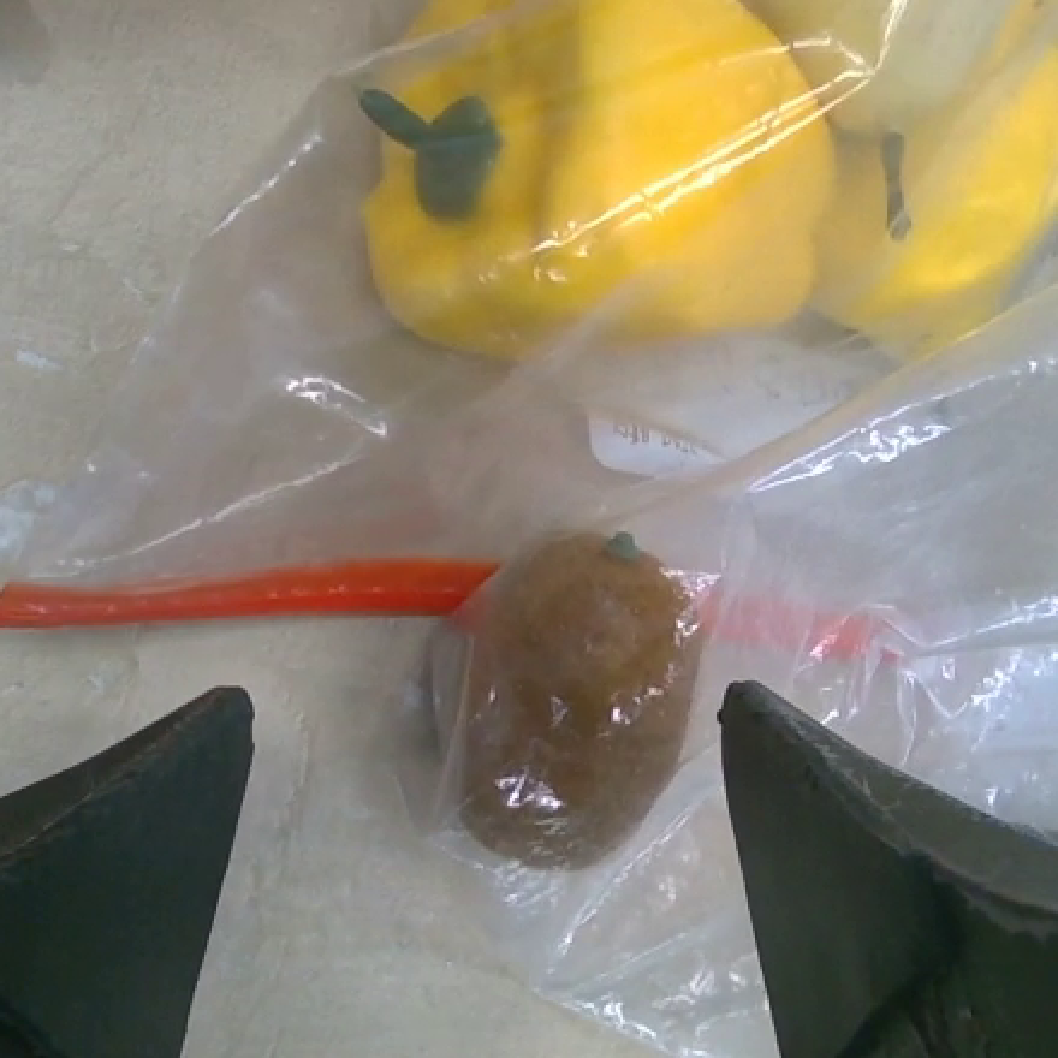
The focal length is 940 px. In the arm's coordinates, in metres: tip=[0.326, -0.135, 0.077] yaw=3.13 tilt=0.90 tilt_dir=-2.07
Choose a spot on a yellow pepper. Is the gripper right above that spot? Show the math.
Yellow pepper: pixel (607, 155)
Going straight down, the gripper lands at: (350, 645)
Gap right in the image ≈ 0.019 m
Gap up in the image ≈ 0.086 m
Image right, in the arm's axes = (cos(yaw), sin(yaw)) = (cos(3.13), sin(3.13)) = (-1.000, 0.012)
Image up, in the arm's axes = (-sin(yaw), cos(yaw)) = (-0.012, -1.000)
Move = gap right * image right + gap up * image up = 0.019 * (-1.000, 0.012) + 0.086 * (-0.012, -1.000) = (-0.020, -0.086) m
Goal = tip + move = (0.326, -0.135) + (-0.020, -0.086) = (0.306, -0.221) m
Distance to move = sqrt((-0.020)^2 + (-0.086)^2) = 0.088 m
Lined up (within 0.02 m)? 0.088 >= 0.02, so no
